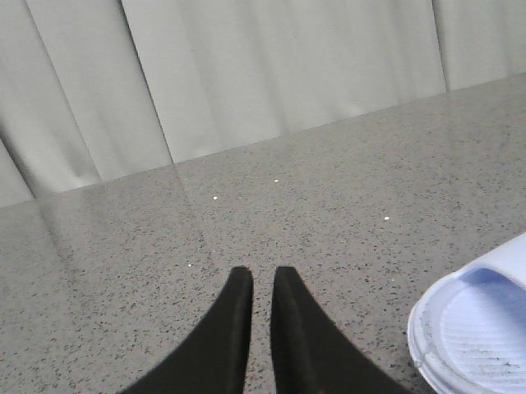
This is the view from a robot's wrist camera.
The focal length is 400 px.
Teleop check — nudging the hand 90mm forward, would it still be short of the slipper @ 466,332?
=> nope
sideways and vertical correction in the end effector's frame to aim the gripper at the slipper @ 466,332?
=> It's 0.090m to the right and 0.053m down in the gripper's frame.
